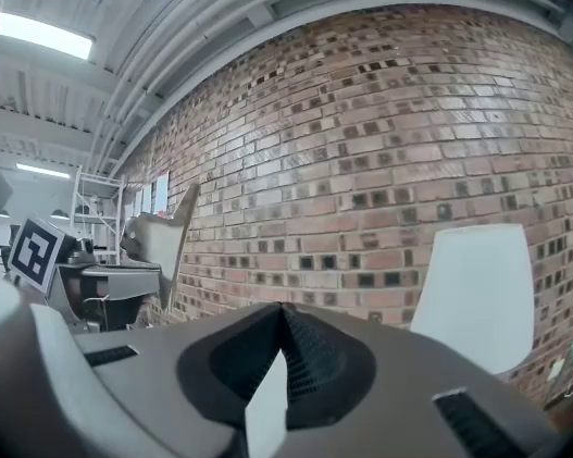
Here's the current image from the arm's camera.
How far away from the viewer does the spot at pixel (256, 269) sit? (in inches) 24 inches
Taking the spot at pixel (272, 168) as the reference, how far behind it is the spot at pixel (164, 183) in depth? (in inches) 14 inches
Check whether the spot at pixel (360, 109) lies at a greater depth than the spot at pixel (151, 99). No
